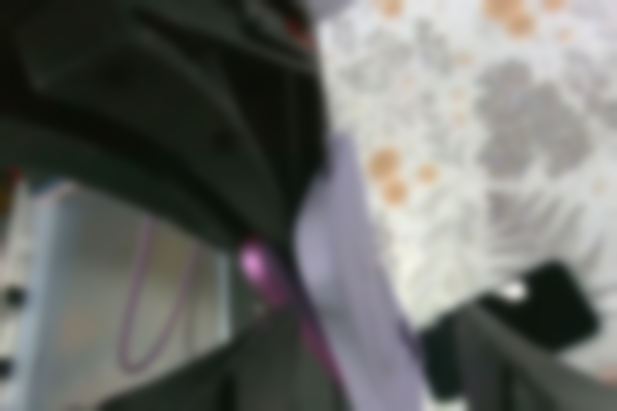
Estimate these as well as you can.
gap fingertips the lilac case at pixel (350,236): 29 mm
